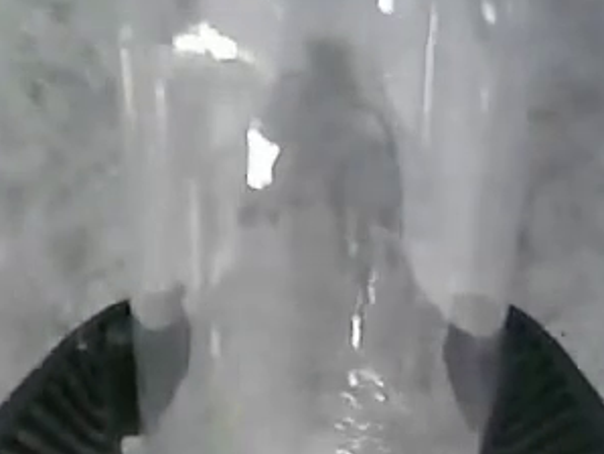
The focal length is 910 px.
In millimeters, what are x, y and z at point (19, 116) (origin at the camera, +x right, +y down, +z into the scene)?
(-38, -15, 126)

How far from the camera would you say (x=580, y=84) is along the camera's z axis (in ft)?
0.369

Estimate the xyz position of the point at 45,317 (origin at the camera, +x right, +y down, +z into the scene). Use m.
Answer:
(-0.039, 0.014, 0.143)

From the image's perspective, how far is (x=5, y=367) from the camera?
5.85 inches

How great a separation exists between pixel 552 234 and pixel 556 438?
31 mm

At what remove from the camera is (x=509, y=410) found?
0.107 m

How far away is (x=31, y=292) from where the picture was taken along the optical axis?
0.141 metres

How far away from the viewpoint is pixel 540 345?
11.6 cm

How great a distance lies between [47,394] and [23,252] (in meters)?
0.034

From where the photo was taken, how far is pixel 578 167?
118 millimetres

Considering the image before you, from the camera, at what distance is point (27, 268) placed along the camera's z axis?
0.139m

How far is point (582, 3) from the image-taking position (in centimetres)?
10.7

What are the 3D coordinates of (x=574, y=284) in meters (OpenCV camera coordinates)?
(0.038, 0.008, 0.128)

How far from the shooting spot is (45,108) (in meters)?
0.124
